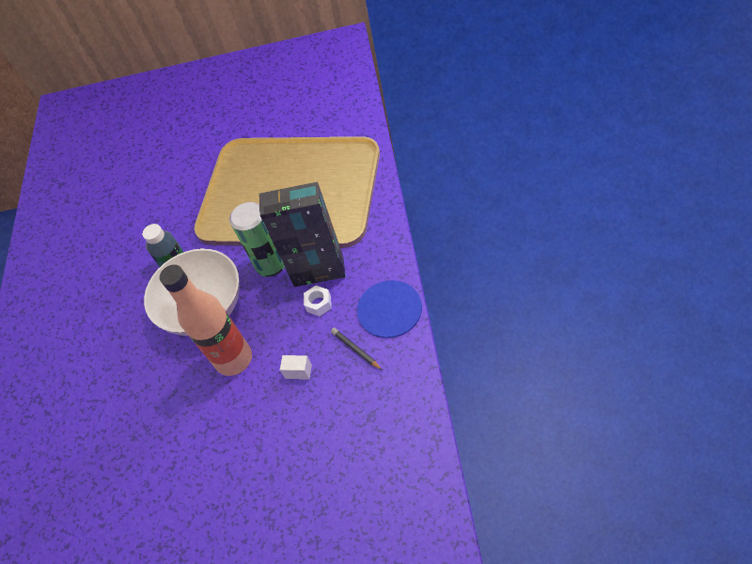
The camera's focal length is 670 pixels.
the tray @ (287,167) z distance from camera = 48 inches
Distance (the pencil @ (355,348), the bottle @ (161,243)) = 14 inches
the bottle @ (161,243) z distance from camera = 42 inches
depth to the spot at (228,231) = 45 inches
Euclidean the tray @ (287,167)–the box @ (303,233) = 12 inches
